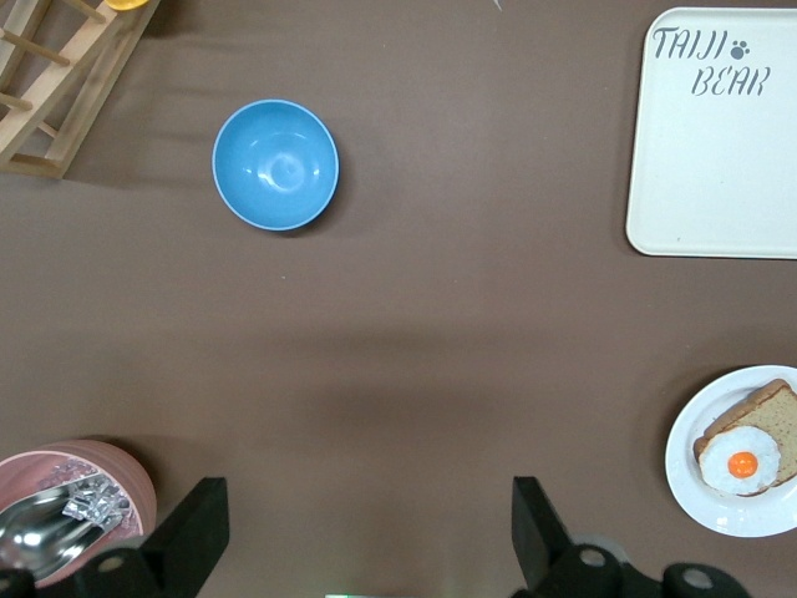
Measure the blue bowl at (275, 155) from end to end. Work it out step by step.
True size ~ 13.5 cm
Edges: (275, 100), (275, 229)
Apparent size = 229 - 100 = 129 px
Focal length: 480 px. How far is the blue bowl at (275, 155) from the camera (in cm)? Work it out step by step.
Distance from the camera = focal length * true size / apparent size = 480 * 13.5 / 129 = 50.2 cm
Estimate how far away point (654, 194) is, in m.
0.555
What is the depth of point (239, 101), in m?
0.548
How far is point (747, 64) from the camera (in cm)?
53.1
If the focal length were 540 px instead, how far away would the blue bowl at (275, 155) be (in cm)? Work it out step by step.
Distance from the camera = focal length * true size / apparent size = 540 * 13.5 / 129 = 56.5 cm
